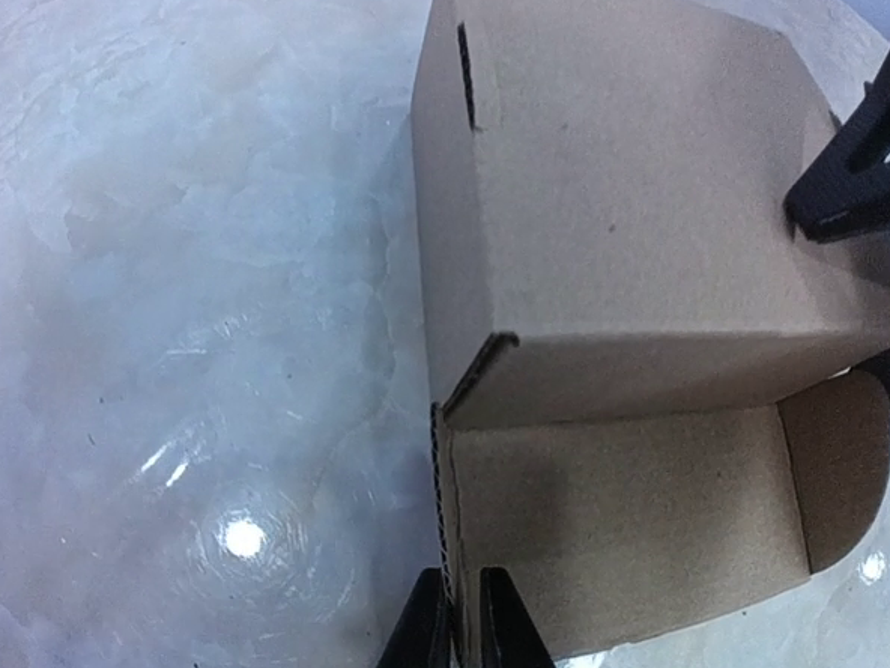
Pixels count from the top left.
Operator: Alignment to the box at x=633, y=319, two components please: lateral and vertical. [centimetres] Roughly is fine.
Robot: 2 centimetres to the right and 5 centimetres up to line up with the box.
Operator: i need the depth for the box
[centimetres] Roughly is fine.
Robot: Roughly 8 centimetres.
